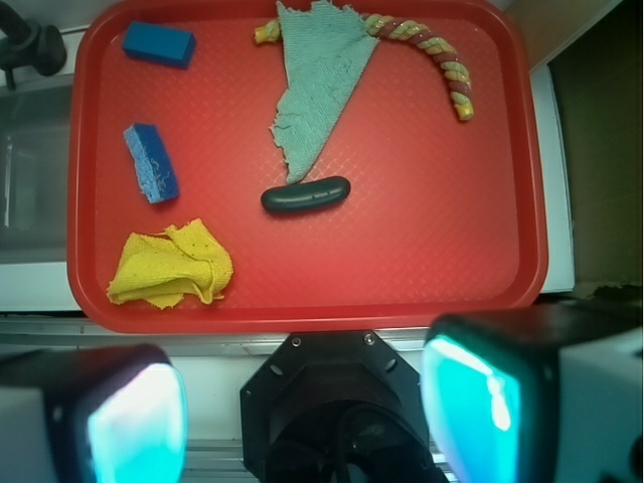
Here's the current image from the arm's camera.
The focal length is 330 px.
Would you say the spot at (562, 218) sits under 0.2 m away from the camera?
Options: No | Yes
No
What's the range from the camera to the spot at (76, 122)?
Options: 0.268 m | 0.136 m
0.268 m
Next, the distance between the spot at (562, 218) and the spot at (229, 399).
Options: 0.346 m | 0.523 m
0.346 m
